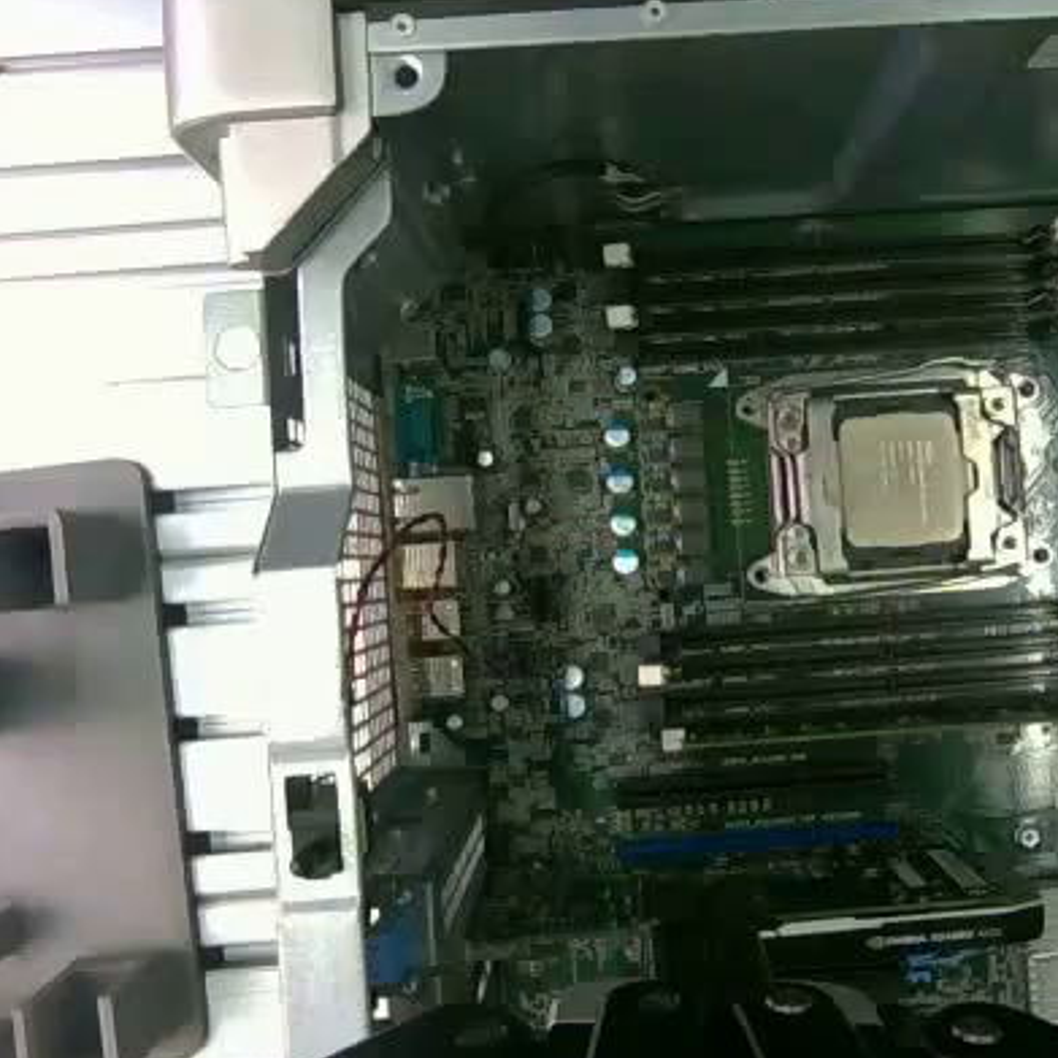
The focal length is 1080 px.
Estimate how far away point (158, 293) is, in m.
0.38
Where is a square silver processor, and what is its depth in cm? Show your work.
Location: (899, 458)
Edges: (898, 411), (908, 544)
Apparent span = √((908 − 898)² + (544 − 411)²) = 133 px
Real span ≈ 4.3 cm
Distance = focal length × real span / apparent span = 1080 × 4.3 / 133 = 34.9 cm
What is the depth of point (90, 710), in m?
0.36
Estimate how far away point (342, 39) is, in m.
0.21
